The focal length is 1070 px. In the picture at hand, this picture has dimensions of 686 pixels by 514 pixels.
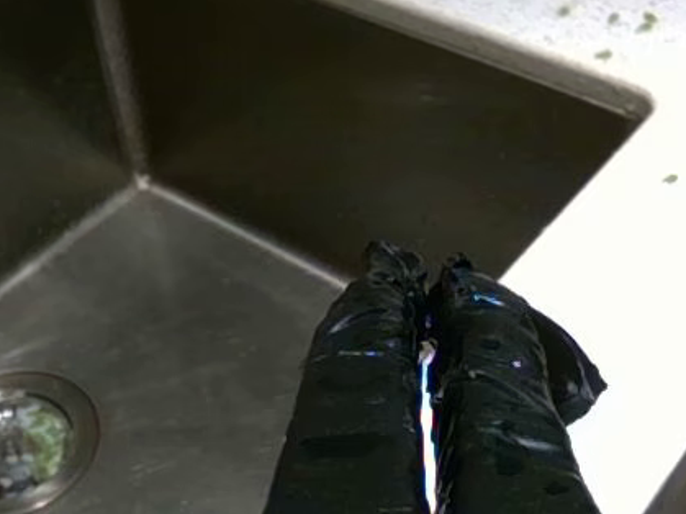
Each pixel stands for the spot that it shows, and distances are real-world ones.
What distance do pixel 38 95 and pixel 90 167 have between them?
0.074 metres

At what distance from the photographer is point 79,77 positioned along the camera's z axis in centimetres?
74.4

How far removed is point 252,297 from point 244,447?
0.120 m

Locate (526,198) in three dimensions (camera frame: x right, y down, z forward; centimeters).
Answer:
(10.0, -3.0, 59.6)

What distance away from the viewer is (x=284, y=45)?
0.646 metres

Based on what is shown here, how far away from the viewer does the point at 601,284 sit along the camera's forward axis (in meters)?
0.429

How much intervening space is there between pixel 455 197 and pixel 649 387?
0.842ft

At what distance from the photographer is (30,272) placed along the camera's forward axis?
756mm

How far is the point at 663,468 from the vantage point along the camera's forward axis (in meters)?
0.364

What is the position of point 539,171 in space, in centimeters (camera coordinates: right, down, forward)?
(10.5, -4.4, 58.2)

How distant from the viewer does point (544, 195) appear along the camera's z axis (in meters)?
0.586

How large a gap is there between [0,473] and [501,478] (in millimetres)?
602

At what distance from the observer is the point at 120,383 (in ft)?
2.258

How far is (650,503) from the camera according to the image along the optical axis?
357 millimetres

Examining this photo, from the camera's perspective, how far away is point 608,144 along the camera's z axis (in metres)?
0.543

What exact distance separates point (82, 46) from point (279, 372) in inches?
10.12

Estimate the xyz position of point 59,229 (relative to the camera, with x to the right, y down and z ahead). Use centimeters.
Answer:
(-20.5, -1.9, 78.0)
